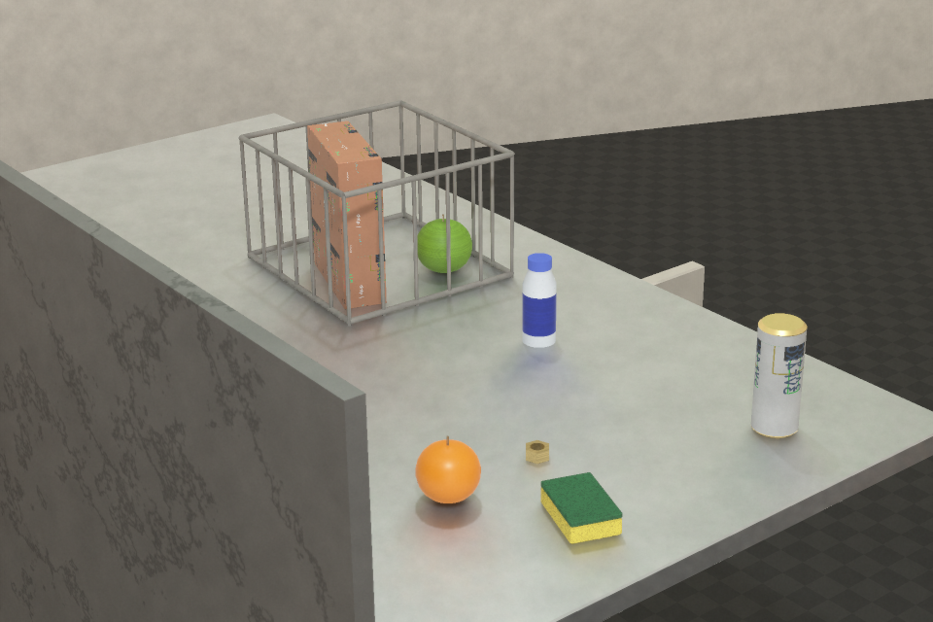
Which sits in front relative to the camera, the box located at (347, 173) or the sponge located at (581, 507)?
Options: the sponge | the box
the sponge

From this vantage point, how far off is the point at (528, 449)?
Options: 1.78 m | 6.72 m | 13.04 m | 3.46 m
1.78 m

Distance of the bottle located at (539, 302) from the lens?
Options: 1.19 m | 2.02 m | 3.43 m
2.02 m

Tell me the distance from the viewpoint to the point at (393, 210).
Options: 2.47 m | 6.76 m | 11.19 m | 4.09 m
2.47 m

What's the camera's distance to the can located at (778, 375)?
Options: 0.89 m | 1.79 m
1.79 m

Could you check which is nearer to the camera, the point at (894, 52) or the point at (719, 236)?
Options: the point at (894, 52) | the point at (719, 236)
the point at (719, 236)

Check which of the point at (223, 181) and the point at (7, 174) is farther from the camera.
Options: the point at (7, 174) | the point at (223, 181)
the point at (223, 181)

